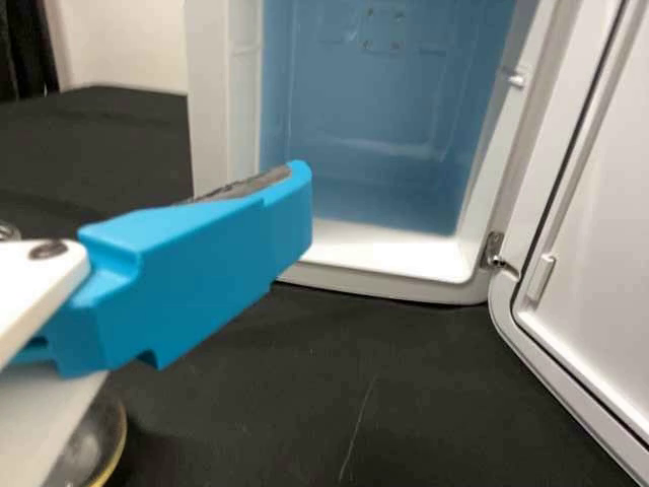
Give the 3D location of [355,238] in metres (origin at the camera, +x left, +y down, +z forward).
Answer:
(-0.027, -0.002, 0.391)

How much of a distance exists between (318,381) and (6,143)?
0.47m

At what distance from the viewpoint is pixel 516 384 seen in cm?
29.9

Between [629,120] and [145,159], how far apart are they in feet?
1.57

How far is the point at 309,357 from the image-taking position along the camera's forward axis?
28.7 cm

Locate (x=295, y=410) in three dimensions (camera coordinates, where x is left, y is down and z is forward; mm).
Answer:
(17, 96, 251)

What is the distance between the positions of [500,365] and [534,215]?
108 millimetres

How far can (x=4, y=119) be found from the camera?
0.57 meters

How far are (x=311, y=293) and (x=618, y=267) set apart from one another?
0.20 metres

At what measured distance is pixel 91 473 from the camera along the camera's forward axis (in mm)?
201

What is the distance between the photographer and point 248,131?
0.40 m

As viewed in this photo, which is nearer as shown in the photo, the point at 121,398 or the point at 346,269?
the point at 121,398

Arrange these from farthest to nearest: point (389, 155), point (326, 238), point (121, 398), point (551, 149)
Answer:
point (389, 155) > point (326, 238) > point (551, 149) > point (121, 398)

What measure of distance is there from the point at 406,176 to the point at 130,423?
0.35 meters

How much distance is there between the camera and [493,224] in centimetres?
35.7

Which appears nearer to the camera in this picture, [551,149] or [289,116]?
[551,149]

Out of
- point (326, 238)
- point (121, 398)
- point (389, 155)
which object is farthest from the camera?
point (389, 155)

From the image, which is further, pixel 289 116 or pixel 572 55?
pixel 289 116

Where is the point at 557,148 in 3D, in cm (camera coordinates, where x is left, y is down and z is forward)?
(-15.3, -6.1, 29.4)

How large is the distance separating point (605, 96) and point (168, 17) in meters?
0.78

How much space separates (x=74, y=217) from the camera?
38.7 cm

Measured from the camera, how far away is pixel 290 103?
0.49 meters

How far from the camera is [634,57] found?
248 millimetres
